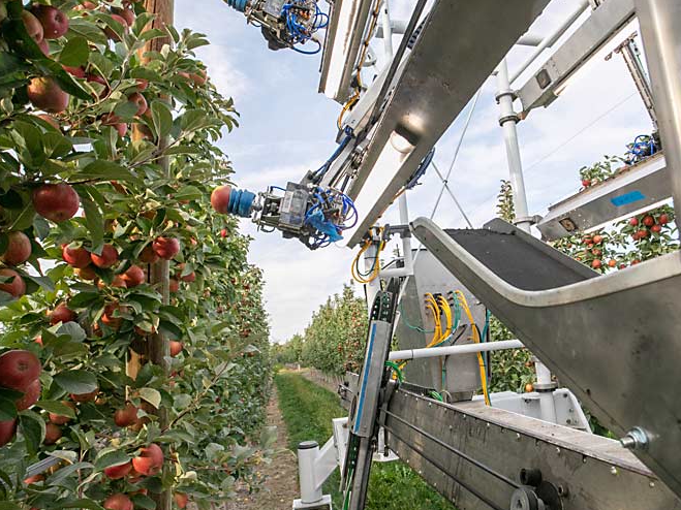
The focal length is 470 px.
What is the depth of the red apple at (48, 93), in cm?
86.8
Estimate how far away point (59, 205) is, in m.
0.86
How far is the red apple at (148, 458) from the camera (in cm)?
131.3
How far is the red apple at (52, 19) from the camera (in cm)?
87.6
